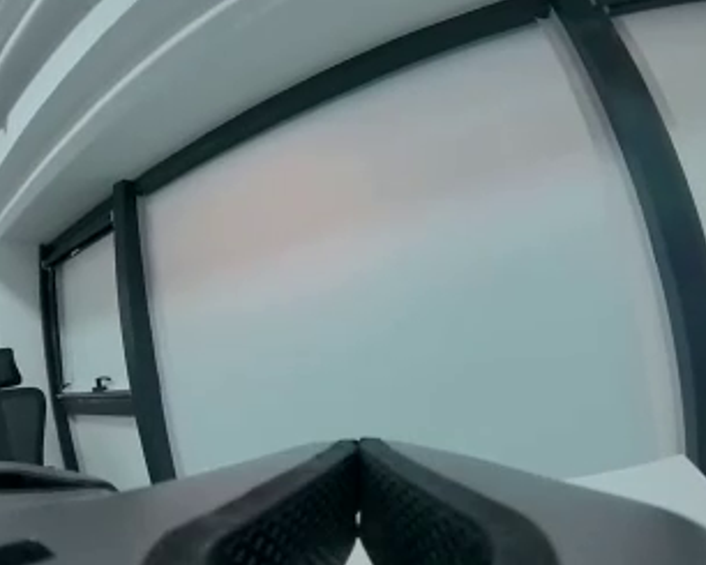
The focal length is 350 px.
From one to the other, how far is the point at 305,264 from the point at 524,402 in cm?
72.7

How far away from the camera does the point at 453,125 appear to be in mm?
888

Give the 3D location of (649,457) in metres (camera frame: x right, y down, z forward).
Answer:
(0.728, 0.436, 0.651)

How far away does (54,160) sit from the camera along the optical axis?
116.4cm

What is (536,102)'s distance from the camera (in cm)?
79.3

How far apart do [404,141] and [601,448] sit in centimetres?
96.5

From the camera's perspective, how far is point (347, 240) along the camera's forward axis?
100.8 cm

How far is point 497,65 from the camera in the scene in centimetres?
83.6

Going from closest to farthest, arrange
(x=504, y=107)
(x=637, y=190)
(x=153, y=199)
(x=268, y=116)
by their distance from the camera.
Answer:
(x=637, y=190), (x=504, y=107), (x=268, y=116), (x=153, y=199)

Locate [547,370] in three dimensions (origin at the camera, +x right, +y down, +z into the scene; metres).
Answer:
(0.475, 0.215, 0.774)

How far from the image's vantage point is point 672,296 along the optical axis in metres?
0.631

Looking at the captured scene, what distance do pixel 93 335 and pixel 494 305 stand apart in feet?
5.973

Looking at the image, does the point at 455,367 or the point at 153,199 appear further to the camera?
the point at 153,199

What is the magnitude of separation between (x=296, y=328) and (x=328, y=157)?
0.540 m

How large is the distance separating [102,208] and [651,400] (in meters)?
2.203

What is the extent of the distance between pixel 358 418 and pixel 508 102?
97.7 centimetres

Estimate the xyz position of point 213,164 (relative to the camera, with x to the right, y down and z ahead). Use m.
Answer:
(-0.540, -0.454, 1.261)

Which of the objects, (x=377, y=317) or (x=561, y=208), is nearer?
(x=561, y=208)

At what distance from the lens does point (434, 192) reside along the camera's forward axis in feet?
2.971

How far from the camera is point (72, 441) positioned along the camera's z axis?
1632 mm

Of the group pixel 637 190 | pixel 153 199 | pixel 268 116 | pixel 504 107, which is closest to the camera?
pixel 637 190

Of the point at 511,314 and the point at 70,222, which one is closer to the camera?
the point at 511,314

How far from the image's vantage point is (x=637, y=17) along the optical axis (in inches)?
25.78
